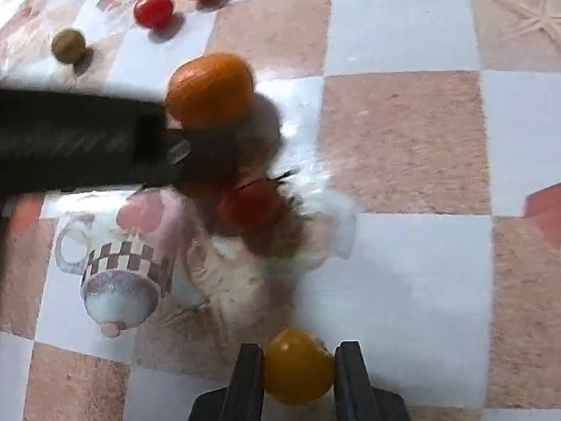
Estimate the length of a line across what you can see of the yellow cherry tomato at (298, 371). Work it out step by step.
True size ≈ 2.1 cm
Edges: (298, 328), (298, 404)
Apparent size = 404 - 328 = 76 px
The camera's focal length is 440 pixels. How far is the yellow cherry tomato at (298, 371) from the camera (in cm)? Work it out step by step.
Depth = focal length × true size / apparent size = 440 × 2.1 / 76 = 12.2 cm
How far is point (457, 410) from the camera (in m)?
0.124
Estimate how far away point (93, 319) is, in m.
0.176
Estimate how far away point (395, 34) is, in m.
0.174
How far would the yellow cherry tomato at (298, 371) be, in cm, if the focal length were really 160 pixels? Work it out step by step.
Depth = focal length × true size / apparent size = 160 × 2.1 / 76 = 4.4 cm
